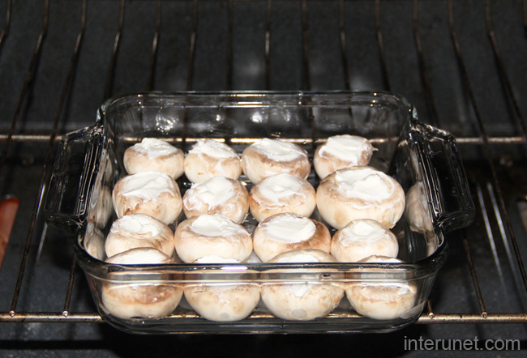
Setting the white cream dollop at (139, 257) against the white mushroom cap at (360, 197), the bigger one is the white mushroom cap.
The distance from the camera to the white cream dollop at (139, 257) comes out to 50.1 centimeters.
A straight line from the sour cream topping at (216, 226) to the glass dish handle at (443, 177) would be 14.9 centimeters long.
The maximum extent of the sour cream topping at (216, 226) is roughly 3.4 centimeters.
